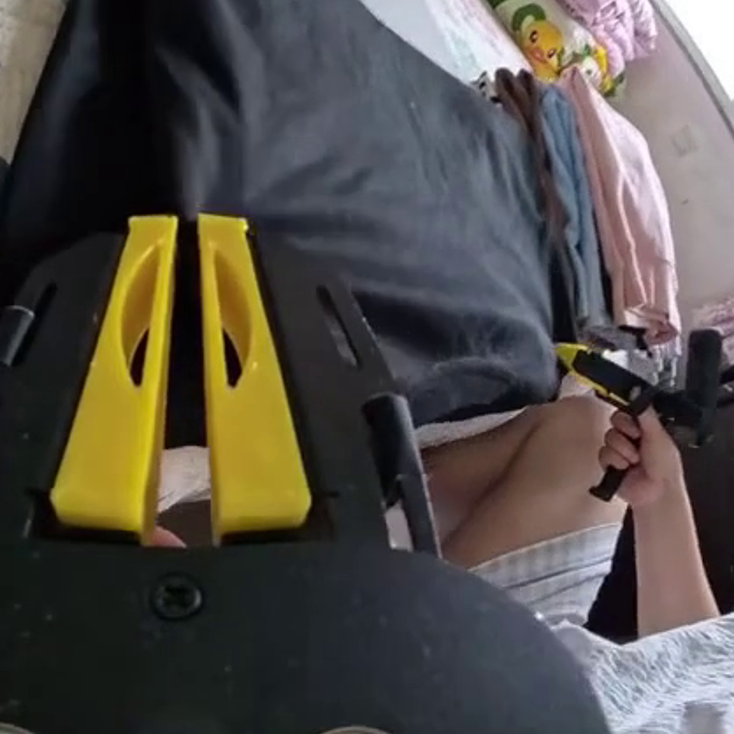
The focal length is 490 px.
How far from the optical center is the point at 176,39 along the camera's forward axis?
0.176 meters

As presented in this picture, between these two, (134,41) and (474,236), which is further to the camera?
(474,236)

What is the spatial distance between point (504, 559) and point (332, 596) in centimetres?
55.9

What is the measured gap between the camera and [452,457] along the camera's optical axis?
0.732m

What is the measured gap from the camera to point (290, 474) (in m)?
0.074

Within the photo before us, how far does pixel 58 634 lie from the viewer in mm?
45

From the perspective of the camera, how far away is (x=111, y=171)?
164mm

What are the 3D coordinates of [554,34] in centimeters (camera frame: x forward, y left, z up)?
(128.5, -65.8, 93.2)

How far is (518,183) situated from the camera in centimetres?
56.7

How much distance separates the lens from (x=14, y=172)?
0.132 m

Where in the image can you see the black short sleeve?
(273, 106)

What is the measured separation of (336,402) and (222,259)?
4.3cm

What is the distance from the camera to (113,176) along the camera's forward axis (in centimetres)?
16.5

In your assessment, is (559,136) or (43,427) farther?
(559,136)

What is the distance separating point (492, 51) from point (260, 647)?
1171mm

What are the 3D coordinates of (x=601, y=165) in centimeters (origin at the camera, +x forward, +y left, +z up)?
(67.2, -36.2, 25.9)

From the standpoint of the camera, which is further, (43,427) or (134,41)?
(134,41)
